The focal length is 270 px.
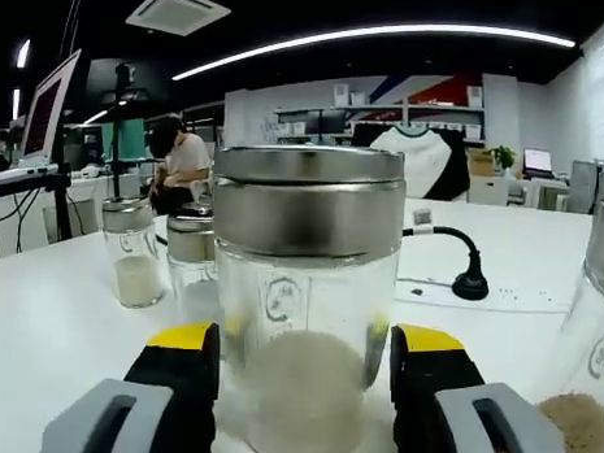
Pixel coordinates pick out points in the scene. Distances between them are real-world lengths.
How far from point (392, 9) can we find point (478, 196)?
8.113 feet

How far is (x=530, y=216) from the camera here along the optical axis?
0.51 m

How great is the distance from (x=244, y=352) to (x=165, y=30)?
3.57 meters

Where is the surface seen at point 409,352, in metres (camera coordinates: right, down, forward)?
(0.037, 0.044, 0.082)

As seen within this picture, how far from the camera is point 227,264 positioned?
0.07 m

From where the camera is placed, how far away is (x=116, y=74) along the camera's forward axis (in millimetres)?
1260

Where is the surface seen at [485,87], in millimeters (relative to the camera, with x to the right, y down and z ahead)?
(3032, -2218, 3322)

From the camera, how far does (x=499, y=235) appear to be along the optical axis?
0.38m

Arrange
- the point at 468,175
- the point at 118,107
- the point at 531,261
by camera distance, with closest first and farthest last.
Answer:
the point at 531,261 → the point at 468,175 → the point at 118,107

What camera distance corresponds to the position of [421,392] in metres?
0.06

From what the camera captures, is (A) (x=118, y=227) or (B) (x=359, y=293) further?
(A) (x=118, y=227)

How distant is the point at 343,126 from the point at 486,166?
1.93m

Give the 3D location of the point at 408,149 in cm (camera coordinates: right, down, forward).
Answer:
(40.1, -28.3, 94.5)

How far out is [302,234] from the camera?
0.06m

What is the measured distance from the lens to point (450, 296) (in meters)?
0.21

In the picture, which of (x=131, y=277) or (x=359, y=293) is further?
(x=131, y=277)

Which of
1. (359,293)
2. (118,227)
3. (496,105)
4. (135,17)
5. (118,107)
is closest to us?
(359,293)

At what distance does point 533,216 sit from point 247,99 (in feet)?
19.43

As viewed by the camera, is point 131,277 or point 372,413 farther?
point 131,277

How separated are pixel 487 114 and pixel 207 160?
13.797ft

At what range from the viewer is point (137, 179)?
1.80 meters

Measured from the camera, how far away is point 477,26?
199.5cm

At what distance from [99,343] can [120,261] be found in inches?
2.76
